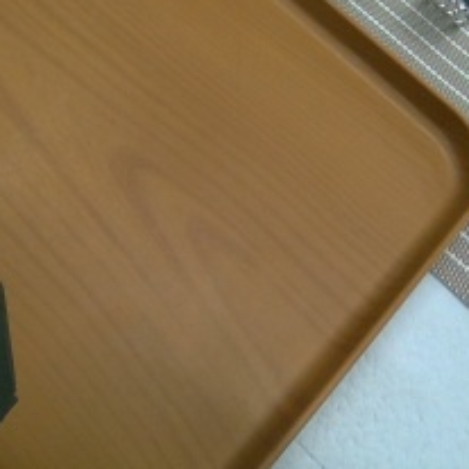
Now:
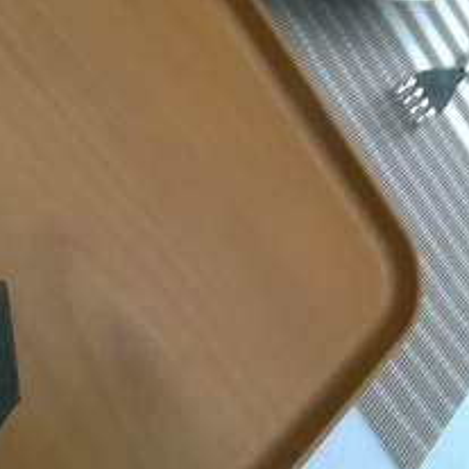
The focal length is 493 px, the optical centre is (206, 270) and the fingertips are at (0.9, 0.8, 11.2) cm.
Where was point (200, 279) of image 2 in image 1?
[261, 182]
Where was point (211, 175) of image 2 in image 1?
[256, 98]
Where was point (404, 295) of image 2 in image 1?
out of view
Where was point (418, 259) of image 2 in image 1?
out of view
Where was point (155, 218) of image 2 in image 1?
[212, 138]
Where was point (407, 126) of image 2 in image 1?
[446, 29]
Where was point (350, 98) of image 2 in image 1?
[379, 15]
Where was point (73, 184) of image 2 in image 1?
[138, 121]
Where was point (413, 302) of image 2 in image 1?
out of view
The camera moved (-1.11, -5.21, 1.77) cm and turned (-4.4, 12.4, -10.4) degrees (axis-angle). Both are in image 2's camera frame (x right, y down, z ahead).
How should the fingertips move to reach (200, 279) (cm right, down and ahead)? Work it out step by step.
In image 1: (261, 182)
Lens distortion: small
Without the rotation = (261, 182) rotated by (4.4, -12.4, 10.4) degrees = (173, 145)
Disparity in y = 145 - 279 = -134 px
Pixels from centre = 145 - 270 = -125 px
Depth = (focal length × move down - pixels from centre × move ahead) / disparity = (493 × (-5.21) - (-125) × 1.77) / (-134) = (-2568.53 - (-221.25)) / (-134) = -2347.28 / (-134) = 17.5 cm
Right of the camera = (x - centre x) × depth / focal length = (200 - 206) × 17.5 / 493 = -0.2 cm
Down from the camera = (y - centre y) × depth / focal length = (279 - 270) × 17.5 / 493 = 0.3 cm
Offset = (right, down, depth) - fingertips = (-0.2, 0.3, 17.5) - (0.9, 0.8, 11.2) = (-1.1, -0.5, 6.3) cm
Between the fingers? no
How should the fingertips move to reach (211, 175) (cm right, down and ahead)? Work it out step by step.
In image 1: (256, 98)
Lens distortion: small
Without the rotation = (256, 98) rotated by (4.4, -12.4, 10.4) degrees = (184, 58)
Disparity in y = 58 - 175 = -117 px
Pixels from centre = 58 - 270 = -212 px
Depth = (focal length × move down - pixels from centre × move ahead) / disparity = (493 × (-5.21) - (-212) × 1.77) / (-117) = (-2568.53 - (-375.24)) / (-117) = -2193.29 / (-117) = 18.7 cm
Right of the camera = (x - centre x) × depth / focal length = (211 - 206) × 18.7 / 493 = 0.2 cm
Down from the camera = (y - centre y) × depth / focal length = (175 - 270) × 18.7 / 493 = -3.6 cm
Offset = (right, down, depth) - fingertips = (0.2, -3.6, 18.7) - (0.9, 0.8, 11.2) = (-0.7, -4.4, 7.5) cm
Between the fingers? no
